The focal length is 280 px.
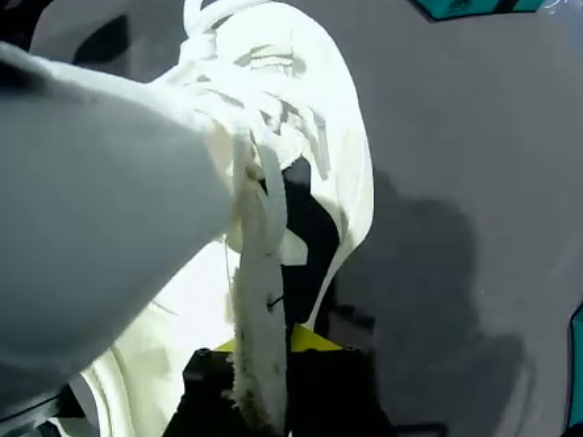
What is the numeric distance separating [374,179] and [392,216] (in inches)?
1.37

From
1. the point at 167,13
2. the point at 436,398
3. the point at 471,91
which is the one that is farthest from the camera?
the point at 167,13

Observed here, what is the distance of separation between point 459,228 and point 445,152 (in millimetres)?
71

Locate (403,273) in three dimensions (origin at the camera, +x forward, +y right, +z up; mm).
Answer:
(218, 94, -45)

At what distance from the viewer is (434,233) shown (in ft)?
0.719

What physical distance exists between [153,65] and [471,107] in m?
0.357

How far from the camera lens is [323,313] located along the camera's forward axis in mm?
220

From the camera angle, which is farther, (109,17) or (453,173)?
(109,17)

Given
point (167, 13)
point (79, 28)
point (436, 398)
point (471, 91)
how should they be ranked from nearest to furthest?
1. point (436, 398)
2. point (471, 91)
3. point (167, 13)
4. point (79, 28)

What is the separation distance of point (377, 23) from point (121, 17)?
0.371 meters

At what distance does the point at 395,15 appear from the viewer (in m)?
0.247

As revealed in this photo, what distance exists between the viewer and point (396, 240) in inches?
8.72

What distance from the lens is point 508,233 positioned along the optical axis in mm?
211

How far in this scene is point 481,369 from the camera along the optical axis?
19.8 cm

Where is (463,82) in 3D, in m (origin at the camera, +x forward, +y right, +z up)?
(0.232, 0.187, 0.146)

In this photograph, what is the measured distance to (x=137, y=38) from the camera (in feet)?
0.903

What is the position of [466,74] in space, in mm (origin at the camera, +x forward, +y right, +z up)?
(233, 195, 158)

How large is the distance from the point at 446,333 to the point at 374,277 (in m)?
0.091

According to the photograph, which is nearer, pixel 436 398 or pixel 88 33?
pixel 436 398

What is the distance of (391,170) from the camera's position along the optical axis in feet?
0.750

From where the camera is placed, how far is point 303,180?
0.764 feet

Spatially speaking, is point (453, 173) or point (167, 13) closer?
point (453, 173)

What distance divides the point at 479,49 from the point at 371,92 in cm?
17.8
